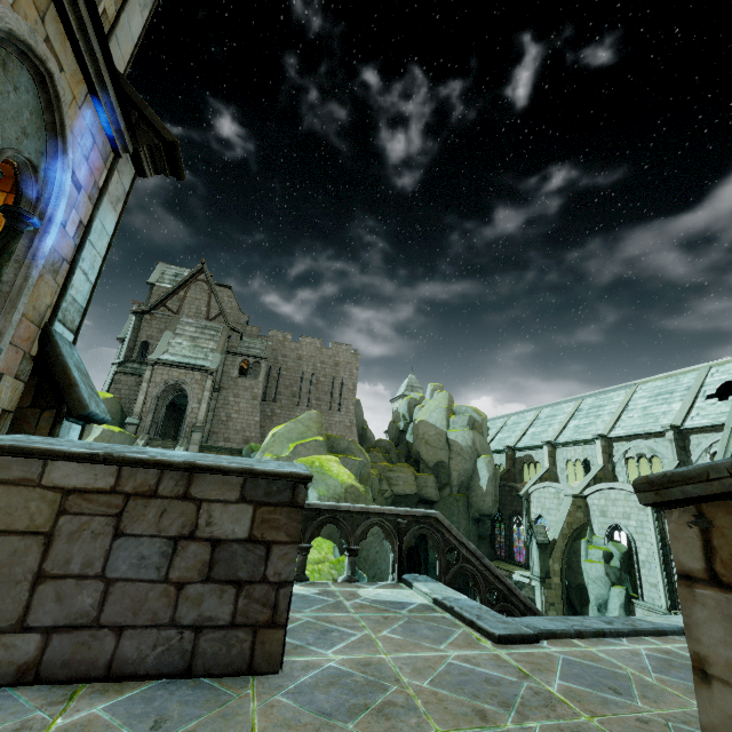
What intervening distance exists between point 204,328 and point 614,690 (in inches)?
1324

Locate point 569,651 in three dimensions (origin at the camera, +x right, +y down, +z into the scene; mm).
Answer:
(2277, 3201, 4105)

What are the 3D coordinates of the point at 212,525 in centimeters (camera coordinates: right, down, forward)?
(-136, 141, 323)

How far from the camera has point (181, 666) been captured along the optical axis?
2.89 metres

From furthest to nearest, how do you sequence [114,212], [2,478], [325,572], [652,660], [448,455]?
1. [448,455]
2. [325,572]
3. [114,212]
4. [652,660]
5. [2,478]

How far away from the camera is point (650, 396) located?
105 ft

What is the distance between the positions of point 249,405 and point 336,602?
2867 cm

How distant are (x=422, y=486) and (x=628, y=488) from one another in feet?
54.8

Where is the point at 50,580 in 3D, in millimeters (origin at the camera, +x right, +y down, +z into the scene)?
(-2403, 1635, 2791)

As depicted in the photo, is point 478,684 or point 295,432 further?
point 295,432

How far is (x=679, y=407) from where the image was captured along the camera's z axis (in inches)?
1090

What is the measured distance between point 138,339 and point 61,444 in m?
32.3

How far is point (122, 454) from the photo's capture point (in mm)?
3148

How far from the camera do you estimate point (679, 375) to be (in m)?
31.2

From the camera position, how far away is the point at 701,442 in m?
25.0

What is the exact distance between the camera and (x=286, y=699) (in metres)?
2.72

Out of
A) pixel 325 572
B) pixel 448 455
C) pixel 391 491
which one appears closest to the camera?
pixel 325 572

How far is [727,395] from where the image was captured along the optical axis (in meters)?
29.0

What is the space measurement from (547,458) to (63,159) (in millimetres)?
40398

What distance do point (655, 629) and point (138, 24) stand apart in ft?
45.0

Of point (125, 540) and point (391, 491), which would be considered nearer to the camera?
point (125, 540)

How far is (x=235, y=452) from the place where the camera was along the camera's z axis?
88.6 ft

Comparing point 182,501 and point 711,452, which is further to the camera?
point 711,452
